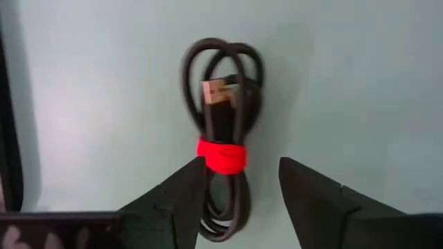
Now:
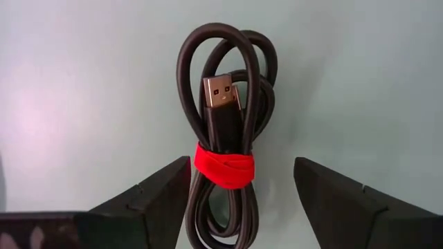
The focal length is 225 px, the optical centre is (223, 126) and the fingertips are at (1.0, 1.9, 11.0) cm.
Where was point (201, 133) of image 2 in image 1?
[200, 127]
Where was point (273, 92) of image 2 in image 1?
[260, 92]
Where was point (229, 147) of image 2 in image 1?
[224, 138]
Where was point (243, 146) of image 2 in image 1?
[235, 138]
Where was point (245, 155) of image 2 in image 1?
[238, 145]
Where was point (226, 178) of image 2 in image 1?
[222, 165]
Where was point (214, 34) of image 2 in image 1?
[209, 47]
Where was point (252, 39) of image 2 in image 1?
[241, 50]
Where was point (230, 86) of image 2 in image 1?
[225, 88]
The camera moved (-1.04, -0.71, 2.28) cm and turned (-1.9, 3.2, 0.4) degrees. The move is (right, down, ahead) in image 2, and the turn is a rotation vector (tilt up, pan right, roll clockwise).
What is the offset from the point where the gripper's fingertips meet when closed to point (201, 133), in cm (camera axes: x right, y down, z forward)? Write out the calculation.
In image 1: (200, 127)
Lens distortion: small
Without the rotation = (200, 127) rotated by (1.9, -3.2, -0.4) degrees = (187, 120)
Shift in x = 187 - 201 = -14 px
Pixels from centre = 187 - 223 = -36 px
Depth = (focal length * move right - pixels from centre * move ahead) / shift = (225 * (-1.04) - (-36) * 2.28) / (-14) = (-234 - (-82.08)) / (-14) = -151.92 / (-14) = 10.9 cm
Right of the camera = (x - centre x) * depth / focal length = (201 - 223) * 10.9 / 225 = -1.1 cm
Down from the camera = (y - centre y) * depth / focal length = (133 - 126) * 10.9 / 225 = 0.3 cm
From the fingertips = (right, down, depth) - fingertips = (-1.1, 0.3, 10.9) - (1.0, 1.9, 11.0) = (-2.1, -1.6, -0.1) cm
Would the fingertips close on that exact spot? maybe
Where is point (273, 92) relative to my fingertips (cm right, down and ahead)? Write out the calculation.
In image 1: (260, 92)
Lens distortion: small
Without the rotation = (260, 92) rotated by (1.9, -3.2, -0.4) degrees = (247, 84)
Shift in x = 247 - 273 = -26 px
Pixels from centre = 247 - 223 = 24 px
Depth = (focal length * move right - pixels from centre * move ahead) / shift = (225 * (-1.04) - 24 * 2.28) / (-26) = (-234 - 54.72) / (-26) = -288.72 / (-26) = 11.1 cm
Right of the camera = (x - centre x) * depth / focal length = (273 - 223) * 11.1 / 225 = 2.5 cm
Down from the camera = (y - centre y) * depth / focal length = (92 - 126) * 11.1 / 225 = -1.7 cm
From the fingertips = (right, down, depth) - fingertips = (2.5, -1.7, 11.1) - (1.0, 1.9, 11.0) = (1.5, -3.6, 0.1) cm
Would the fingertips close on that exact spot? no
